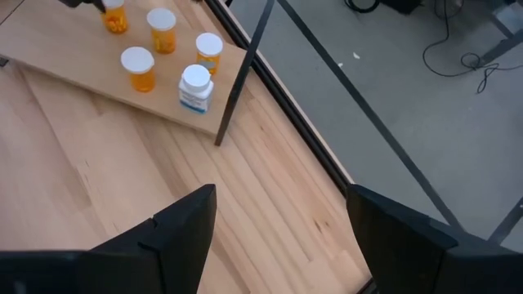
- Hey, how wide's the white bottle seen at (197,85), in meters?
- approx. 0.051 meters
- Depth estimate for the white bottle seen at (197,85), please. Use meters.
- approx. 0.392 meters
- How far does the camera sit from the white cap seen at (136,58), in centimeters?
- approx. 40.1 centimeters
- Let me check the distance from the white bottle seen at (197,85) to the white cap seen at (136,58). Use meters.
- approx. 0.105 meters
